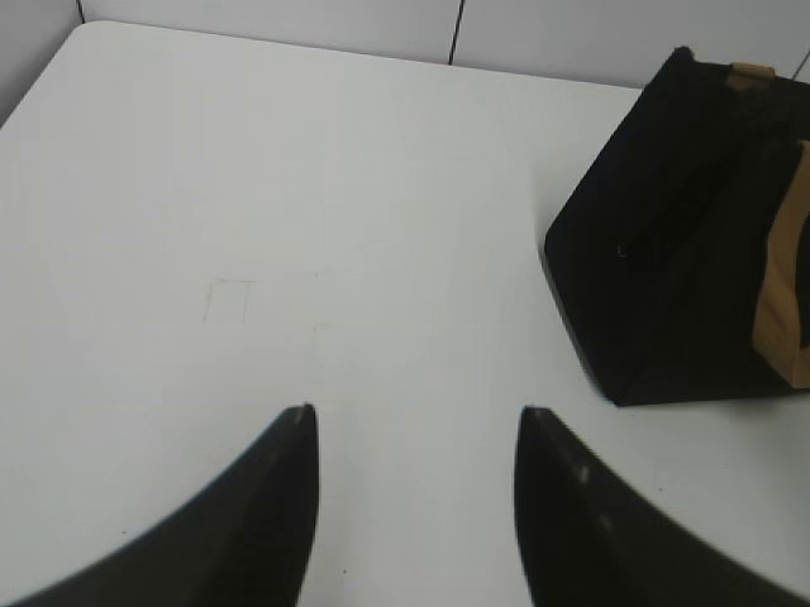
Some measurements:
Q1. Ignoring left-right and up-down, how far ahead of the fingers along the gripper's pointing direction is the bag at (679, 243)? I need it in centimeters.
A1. About 23 centimeters.

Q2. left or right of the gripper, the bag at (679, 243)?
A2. Right.

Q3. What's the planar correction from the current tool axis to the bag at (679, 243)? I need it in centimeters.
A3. Right: 15 centimeters, down: 3 centimeters.

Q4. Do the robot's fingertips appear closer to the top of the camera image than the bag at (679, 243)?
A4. No.

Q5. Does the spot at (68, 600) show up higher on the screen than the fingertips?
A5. No.

